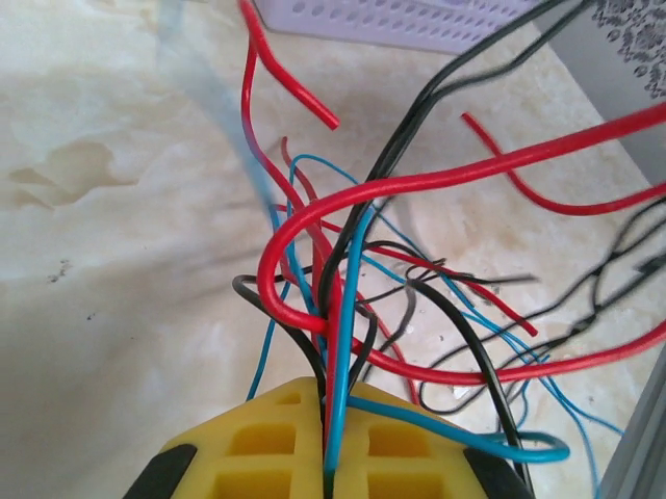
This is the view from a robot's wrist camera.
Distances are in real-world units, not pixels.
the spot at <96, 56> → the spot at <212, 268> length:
12.1 centimeters
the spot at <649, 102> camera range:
53.5 centimeters
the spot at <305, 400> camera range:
8.1 centimeters
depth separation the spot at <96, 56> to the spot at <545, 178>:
17.5 centimeters
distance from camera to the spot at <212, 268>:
18.3 centimeters
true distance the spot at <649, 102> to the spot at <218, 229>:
61.8 centimeters
